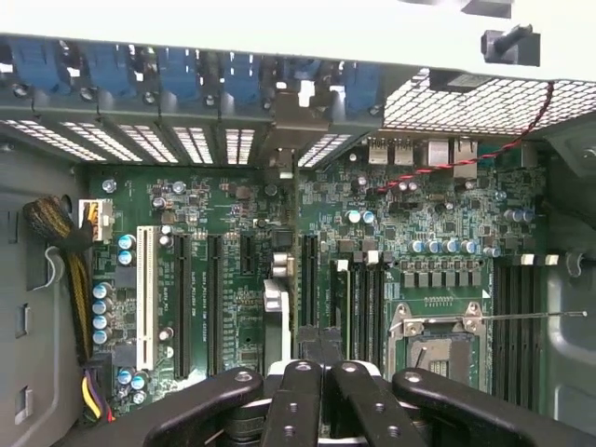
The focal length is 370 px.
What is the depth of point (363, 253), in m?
0.242
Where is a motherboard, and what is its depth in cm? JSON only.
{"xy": [216, 261], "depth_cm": 23.1}
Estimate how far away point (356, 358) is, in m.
0.250
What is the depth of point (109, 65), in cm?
11.3
